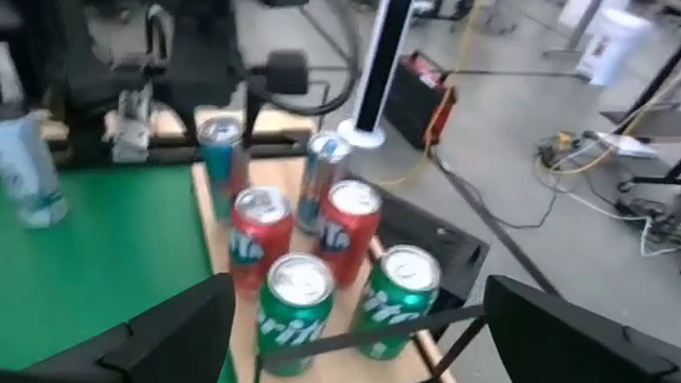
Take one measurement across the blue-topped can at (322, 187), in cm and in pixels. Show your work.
Physical size ≈ 13.4 cm
Endpoints: (314, 233), (332, 133)
Size in pixels = √((332 - 314)² + (233 - 133)²) = 102 px
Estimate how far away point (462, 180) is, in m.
2.419
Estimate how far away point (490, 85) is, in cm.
361.4
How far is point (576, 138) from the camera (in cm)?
302.1
